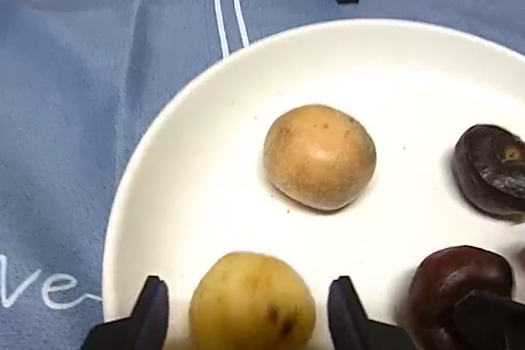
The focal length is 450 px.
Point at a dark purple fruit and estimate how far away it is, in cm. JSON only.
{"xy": [498, 172], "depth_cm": 16.7}
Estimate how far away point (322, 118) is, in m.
0.17
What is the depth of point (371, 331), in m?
0.09
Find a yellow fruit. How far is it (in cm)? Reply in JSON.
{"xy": [251, 309], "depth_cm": 11.9}
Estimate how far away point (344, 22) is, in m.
0.22
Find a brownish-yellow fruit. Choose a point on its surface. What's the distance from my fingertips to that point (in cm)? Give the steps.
Where the fingertips would meet: at (244, 288), depth ≈ 13.1 cm
Brownish-yellow fruit: at (316, 152), depth ≈ 16.6 cm
Forward = object depth - fingertip depth = 16.6 - 13.1 = 3.5 cm
Right of the fingertips ≈ 2.7 cm
Down from the fingertips ≈ -4.2 cm
Total distance = √(forward² + right² + down²) = √(3.5² + 2.7² + (-4.2)²) = 6.1 cm
